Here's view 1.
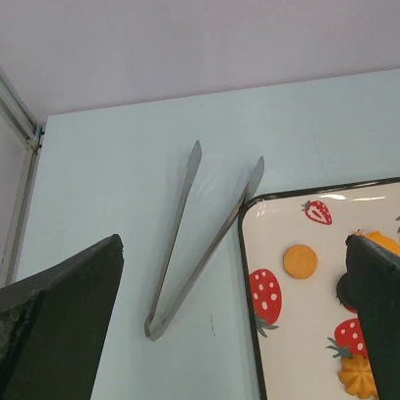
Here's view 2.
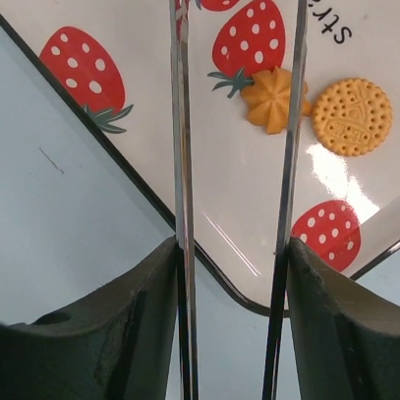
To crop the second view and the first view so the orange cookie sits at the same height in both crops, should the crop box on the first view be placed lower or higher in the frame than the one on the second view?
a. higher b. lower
b

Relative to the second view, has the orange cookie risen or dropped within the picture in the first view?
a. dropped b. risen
a

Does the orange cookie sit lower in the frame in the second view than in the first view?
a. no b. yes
a

